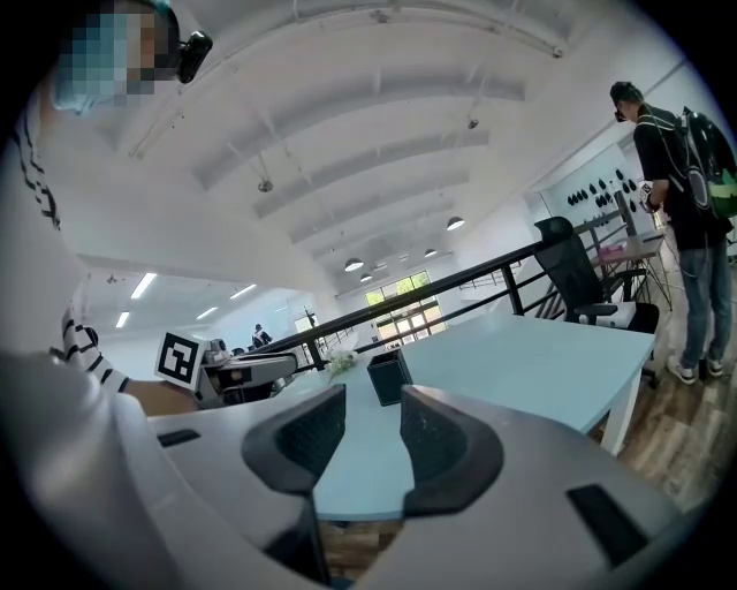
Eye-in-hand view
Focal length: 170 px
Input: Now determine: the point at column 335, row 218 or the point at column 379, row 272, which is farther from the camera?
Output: the point at column 379, row 272
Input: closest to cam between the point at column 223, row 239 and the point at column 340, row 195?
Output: the point at column 223, row 239
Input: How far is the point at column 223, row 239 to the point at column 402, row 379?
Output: 12.9ft
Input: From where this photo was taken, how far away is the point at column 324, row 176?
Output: 10.7ft
